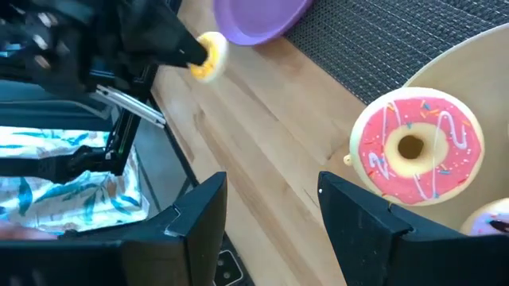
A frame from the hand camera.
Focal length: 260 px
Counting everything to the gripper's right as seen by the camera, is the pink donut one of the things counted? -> yes
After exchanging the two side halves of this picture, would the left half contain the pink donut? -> yes
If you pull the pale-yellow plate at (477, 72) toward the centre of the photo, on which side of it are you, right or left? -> left
